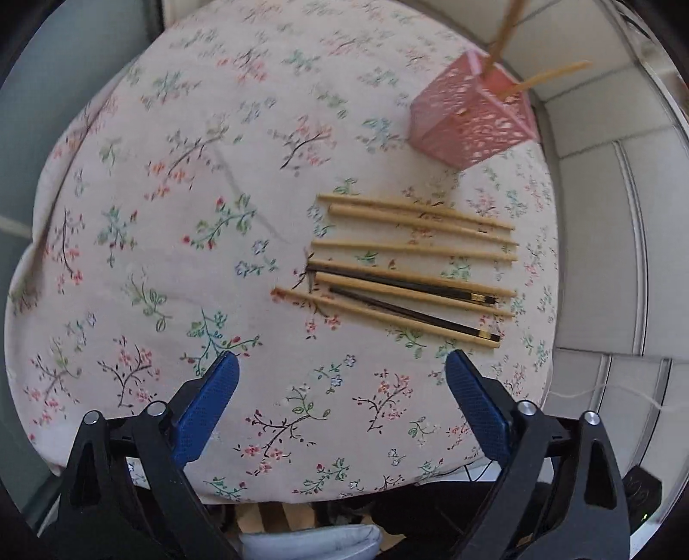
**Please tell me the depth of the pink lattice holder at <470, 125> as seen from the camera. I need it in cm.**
approximately 17.4 centimeters

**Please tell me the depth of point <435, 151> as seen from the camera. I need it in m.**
approximately 0.225 meters

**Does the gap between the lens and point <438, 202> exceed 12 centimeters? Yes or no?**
yes

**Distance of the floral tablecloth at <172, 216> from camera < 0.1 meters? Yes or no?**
no

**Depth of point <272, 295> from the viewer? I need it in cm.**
approximately 17.3 centimeters

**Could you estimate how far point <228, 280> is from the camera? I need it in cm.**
approximately 16.3 centimeters

